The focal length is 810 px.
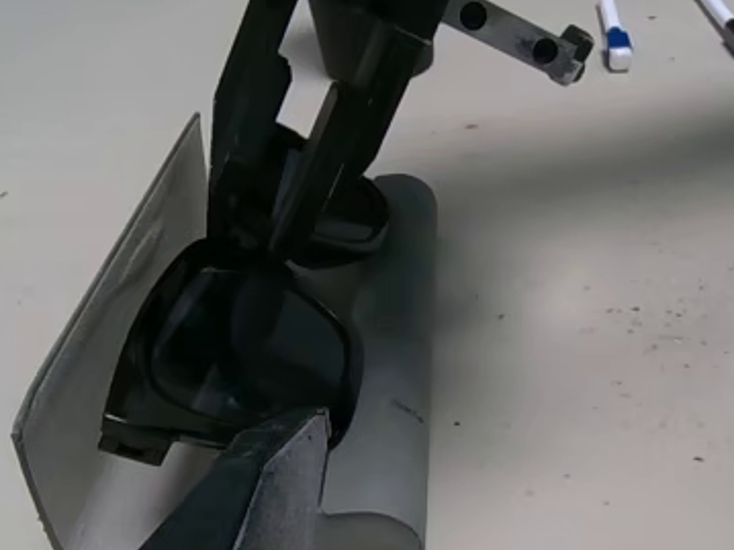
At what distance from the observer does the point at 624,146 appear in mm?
339

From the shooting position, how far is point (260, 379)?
178mm

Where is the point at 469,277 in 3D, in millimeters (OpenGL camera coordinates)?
(35, -1, -277)

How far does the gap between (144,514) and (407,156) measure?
207 mm

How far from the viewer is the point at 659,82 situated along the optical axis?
15.27 inches

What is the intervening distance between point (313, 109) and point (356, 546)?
28.6 cm

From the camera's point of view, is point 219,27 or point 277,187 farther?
point 219,27

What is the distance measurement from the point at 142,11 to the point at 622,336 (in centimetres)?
48.0

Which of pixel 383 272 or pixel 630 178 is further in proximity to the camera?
pixel 630 178

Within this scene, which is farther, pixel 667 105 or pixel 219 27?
pixel 219 27

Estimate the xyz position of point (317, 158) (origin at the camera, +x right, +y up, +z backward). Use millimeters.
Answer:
(-11, 27, -194)

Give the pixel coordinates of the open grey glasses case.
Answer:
(377, 385)

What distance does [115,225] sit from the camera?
34.7cm

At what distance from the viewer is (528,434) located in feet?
0.698

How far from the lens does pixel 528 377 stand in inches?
9.10

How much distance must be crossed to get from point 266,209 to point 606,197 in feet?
0.507

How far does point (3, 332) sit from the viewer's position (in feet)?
0.969

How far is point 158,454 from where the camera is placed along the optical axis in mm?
179
